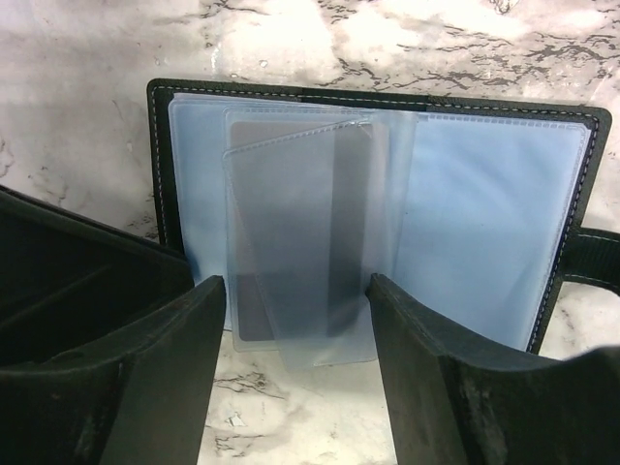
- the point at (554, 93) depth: 4.9 inches.
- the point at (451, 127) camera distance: 5.0 inches.
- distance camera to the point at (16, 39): 5.8 inches.
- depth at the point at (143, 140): 6.0 inches.
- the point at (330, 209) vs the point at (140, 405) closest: The point at (140, 405).
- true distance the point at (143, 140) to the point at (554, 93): 6.0 inches.
